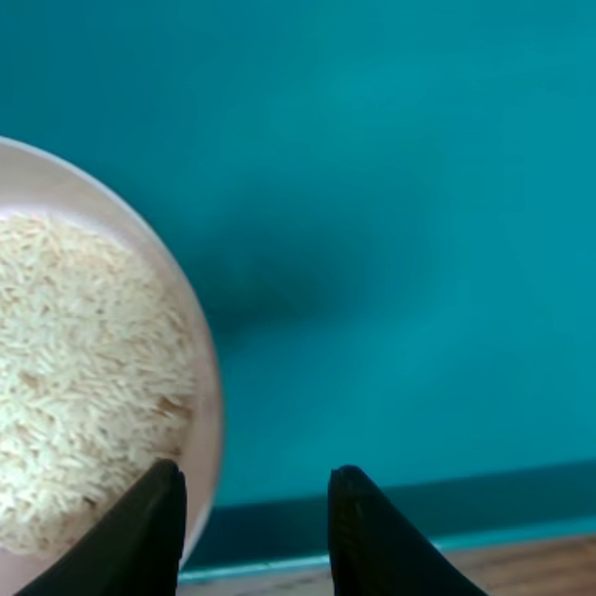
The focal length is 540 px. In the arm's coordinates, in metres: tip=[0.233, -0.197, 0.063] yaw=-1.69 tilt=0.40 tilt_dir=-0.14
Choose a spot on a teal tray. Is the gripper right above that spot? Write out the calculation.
Teal tray: at (454, 184)
Where the gripper would land: (254, 399)
Gap right in the image: about 0.058 m
Gap up in the image: about 0.064 m
Image right, in the arm's axes = (cos(yaw), sin(yaw)) = (cos(-1.69), sin(-1.69)) = (-0.119, -0.993)
Image up, in the arm's axes = (-sin(yaw), cos(yaw)) = (0.993, -0.119)
Move = gap right * image right + gap up * image up = 0.058 * (-0.119, -0.993) + 0.064 * (0.993, -0.119) = (0.057, -0.065) m
New position = tip + move = (0.233, -0.197) + (0.057, -0.065) = (0.290, -0.262) m
Distance to move = sqrt(0.057^2 + (-0.065)^2) = 0.086 m
Lined up (within 0.02 m)? 0.086 >= 0.02, so no
